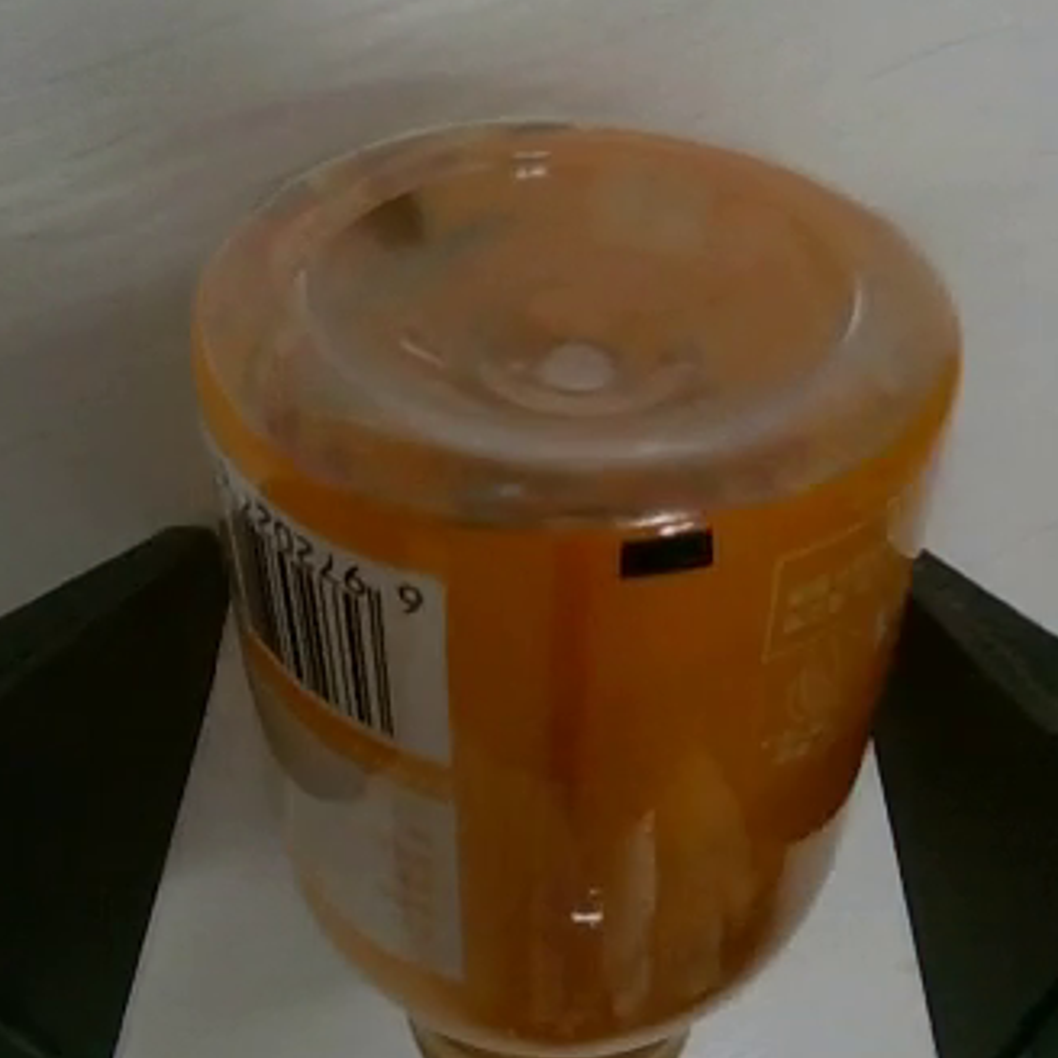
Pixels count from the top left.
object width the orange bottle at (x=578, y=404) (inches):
2
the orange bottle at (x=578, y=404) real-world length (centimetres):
9
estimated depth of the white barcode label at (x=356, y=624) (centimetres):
9
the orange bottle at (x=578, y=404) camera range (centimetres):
10
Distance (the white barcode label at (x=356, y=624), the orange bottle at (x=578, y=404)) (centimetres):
2
